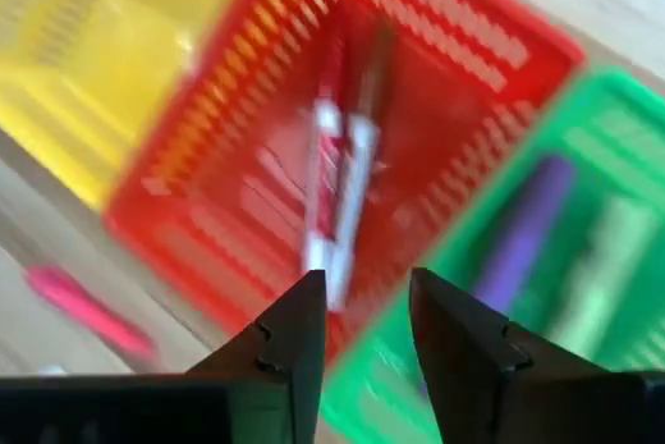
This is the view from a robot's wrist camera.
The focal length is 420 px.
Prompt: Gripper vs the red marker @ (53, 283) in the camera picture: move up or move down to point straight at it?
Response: Down.

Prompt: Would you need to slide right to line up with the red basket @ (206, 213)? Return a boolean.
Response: False

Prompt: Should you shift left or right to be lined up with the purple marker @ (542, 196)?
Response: Right.

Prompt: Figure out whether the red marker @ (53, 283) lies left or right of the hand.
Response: Left.

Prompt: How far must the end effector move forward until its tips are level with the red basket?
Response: About 3.9 in.

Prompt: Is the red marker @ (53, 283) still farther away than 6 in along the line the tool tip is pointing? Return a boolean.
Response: False

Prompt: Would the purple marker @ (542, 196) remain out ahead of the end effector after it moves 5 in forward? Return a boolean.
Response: False

